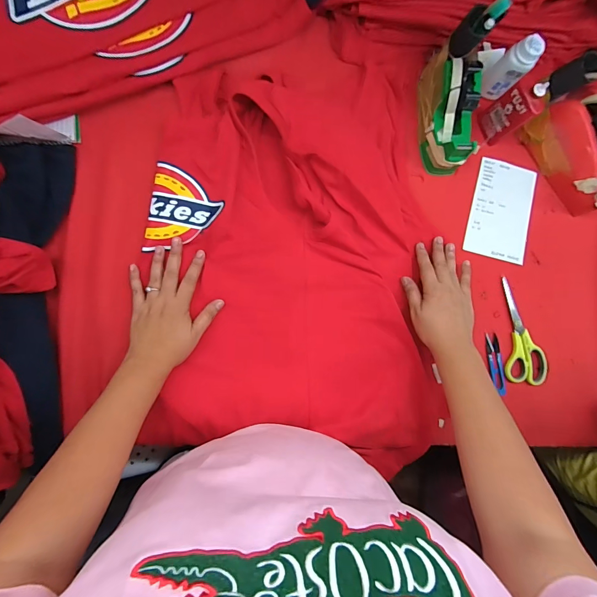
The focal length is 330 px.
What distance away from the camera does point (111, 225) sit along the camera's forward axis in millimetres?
498

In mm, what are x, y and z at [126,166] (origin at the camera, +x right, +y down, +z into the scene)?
(-260, -199, 500)

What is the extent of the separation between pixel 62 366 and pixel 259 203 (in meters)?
0.377

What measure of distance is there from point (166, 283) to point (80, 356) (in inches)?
6.56

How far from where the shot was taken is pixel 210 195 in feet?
1.659

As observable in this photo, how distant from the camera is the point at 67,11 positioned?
0.461m

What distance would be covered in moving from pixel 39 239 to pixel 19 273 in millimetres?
80

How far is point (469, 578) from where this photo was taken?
0.215 metres

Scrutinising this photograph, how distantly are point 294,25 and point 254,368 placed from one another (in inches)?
21.67

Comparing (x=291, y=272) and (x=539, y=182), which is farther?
(x=539, y=182)

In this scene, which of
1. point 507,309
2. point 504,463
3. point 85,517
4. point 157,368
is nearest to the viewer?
point 85,517

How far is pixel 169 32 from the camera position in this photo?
1.612 feet

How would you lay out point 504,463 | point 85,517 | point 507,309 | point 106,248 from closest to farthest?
point 85,517, point 504,463, point 106,248, point 507,309

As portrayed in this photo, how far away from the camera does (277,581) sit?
206mm

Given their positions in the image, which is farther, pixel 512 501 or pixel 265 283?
pixel 265 283

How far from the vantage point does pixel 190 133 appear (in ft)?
1.648

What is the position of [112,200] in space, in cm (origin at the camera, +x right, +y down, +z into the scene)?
(-28.0, -14.8, 50.0)

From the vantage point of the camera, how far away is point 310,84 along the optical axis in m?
0.527

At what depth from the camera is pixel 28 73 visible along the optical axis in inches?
18.17

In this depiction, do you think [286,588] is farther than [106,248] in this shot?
No

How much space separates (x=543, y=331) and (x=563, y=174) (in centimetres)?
26.7

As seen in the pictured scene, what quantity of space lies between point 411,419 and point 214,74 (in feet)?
2.035

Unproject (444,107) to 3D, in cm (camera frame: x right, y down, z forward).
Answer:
(22.2, -29.0, 50.3)
